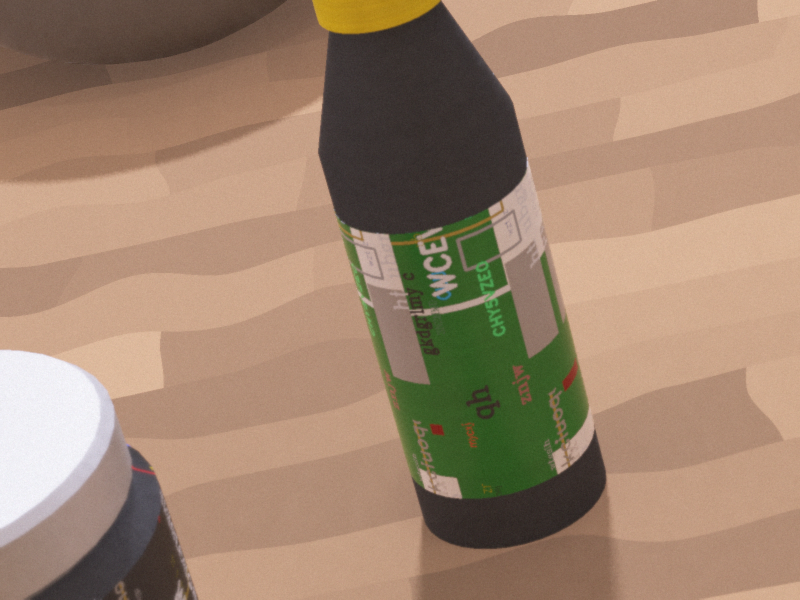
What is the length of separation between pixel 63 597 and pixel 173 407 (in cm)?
32.2

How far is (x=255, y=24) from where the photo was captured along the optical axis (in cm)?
105.2

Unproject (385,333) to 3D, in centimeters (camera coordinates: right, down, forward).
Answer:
(-0.3, 0.8, 71.6)

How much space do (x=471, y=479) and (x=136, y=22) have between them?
1.043ft

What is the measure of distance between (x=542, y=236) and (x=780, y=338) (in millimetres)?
101

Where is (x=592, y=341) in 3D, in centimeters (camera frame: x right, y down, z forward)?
(5.1, 1.1, 81.0)

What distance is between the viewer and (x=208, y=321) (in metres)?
0.873

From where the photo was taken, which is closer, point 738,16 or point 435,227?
point 435,227

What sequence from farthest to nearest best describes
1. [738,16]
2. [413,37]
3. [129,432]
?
[738,16]
[129,432]
[413,37]

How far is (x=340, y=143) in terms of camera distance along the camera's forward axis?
27.30 inches

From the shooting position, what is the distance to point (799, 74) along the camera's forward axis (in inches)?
36.11

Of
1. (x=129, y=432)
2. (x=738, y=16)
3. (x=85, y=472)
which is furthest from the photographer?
(x=738, y=16)

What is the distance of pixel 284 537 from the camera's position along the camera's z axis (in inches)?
30.07

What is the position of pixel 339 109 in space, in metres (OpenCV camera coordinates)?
(-0.014, -0.043, 0.692)

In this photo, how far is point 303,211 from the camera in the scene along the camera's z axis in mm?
919

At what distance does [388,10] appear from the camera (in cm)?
67.6

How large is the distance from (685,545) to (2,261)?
0.984ft

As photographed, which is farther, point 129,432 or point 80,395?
point 129,432

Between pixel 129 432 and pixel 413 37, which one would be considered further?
pixel 129 432

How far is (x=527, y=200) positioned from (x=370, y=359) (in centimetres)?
13.6

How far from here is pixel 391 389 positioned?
0.728 meters

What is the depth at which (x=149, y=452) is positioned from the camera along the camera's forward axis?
2.679 feet

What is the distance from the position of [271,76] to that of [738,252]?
0.232m
